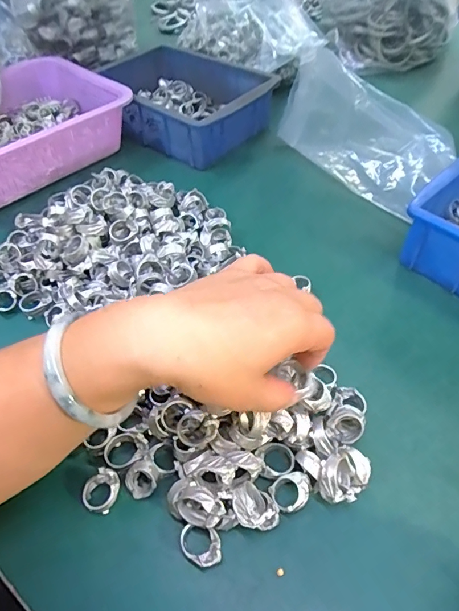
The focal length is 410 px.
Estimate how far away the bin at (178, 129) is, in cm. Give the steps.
Edges: (99, 71), (269, 119)
Actual size ≈ 26.6 cm
Size in the image = √((269 − 99)² + (119 − 71)²) = 177 px
Distance from the camera = focal length × actual size / size in the image = 410 × 26.6 / 177 = 61.6 cm
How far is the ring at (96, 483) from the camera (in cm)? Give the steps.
Edges: (101, 467), (101, 514)
Actual size ≈ 3.3 cm
Size in the image = 514 − 467 = 47 px
Distance from the camera = focal length × actual size / size in the image = 410 × 3.3 / 47 = 28.8 cm
